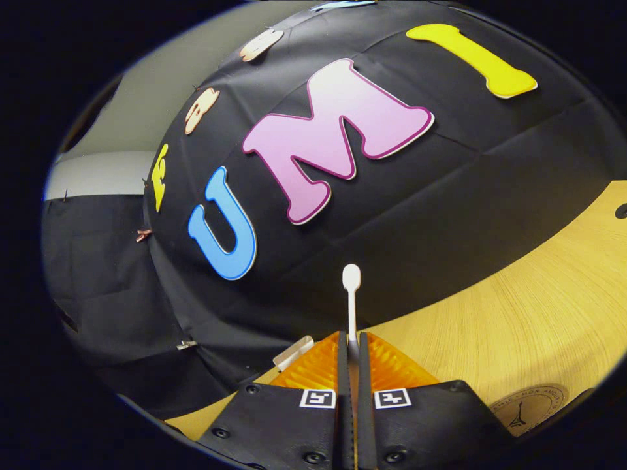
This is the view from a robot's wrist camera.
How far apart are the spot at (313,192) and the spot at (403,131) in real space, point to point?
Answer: 21.5 centimetres
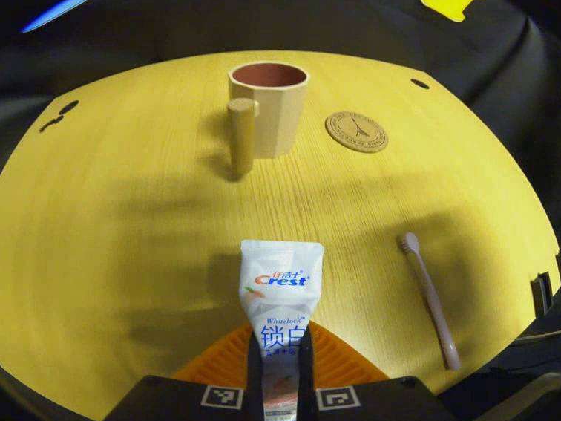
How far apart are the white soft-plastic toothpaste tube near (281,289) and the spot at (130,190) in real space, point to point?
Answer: 21.5 centimetres
